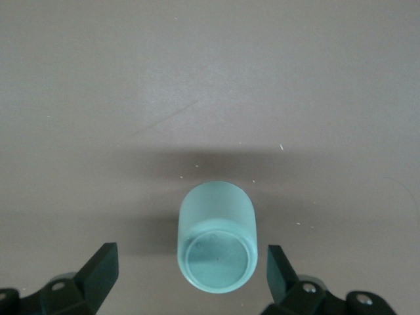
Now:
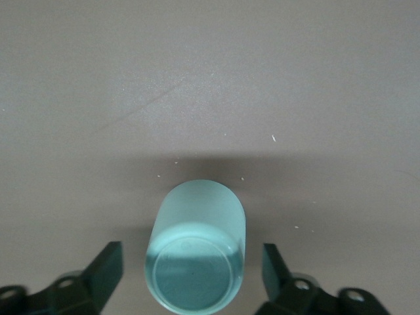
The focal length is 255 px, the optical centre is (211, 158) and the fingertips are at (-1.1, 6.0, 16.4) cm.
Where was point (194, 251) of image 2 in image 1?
[220, 241]
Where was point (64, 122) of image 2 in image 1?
[100, 128]
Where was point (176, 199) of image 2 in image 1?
[199, 198]
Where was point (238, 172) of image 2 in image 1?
[250, 175]
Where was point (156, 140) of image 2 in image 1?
[180, 145]
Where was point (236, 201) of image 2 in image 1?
[248, 200]
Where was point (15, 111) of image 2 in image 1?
[58, 118]
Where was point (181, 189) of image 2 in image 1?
[202, 189]
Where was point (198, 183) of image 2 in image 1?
[217, 184]
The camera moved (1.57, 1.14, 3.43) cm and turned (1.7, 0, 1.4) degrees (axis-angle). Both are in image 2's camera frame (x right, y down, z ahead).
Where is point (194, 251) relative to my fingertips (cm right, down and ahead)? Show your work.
Same point in image 1: (220, 241)
Lens distortion: small
With the camera's turn undone = (220, 241) rotated by (-1.7, 0, -1.4) degrees = (222, 249)
Parallax in x = 222 - 194 = 28 px
Pixels from centre = 222 - 211 = 11 px
Depth = (focal length * move right - pixels from centre * move ahead) / parallax = (255 * 1.57 - 11 * 3.43) / 28 = (400.35 - 37.73) / 28 = 362.62 / 28 = 13.0 cm
Right of the camera = (x - centre x) * depth / focal length = (194 - 211) * 13.0 / 255 = -0.9 cm
Down from the camera = (y - centre y) * depth / focal length = (251 - 158) * 13.0 / 255 = 4.7 cm
Offset = (right, down, depth) - fingertips = (-0.9, 4.7, 13.0) - (-1.1, 6.0, 16.4) = (0.2, -1.3, -3.4) cm
If I closed now, would that point be between the fingertips? maybe
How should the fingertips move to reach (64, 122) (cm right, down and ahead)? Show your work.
Same point in image 1: (100, 128)
Lens distortion: small
With the camera's turn undone = (100, 128) rotated by (-1.7, 0, -1.4) degrees = (100, 138)
Parallax in x = 100 - 64 = 36 px
Pixels from centre = 100 - 211 = -111 px
Depth = (focal length * move right - pixels from centre * move ahead) / parallax = (255 * 1.57 - (-111) * 3.43) / 36 = (400.35 - (-380.73)) / 36 = 781.08 / 36 = 21.7 cm
Right of the camera ≈ -12.7 cm
Down from the camera ≈ -3.1 cm
Offset = (right, down, depth) - fingertips = (-12.7, -3.1, 21.7) - (-1.1, 6.0, 16.4) = (-11.6, -9.1, 5.3) cm
If I closed now, would that point be between the fingertips? no
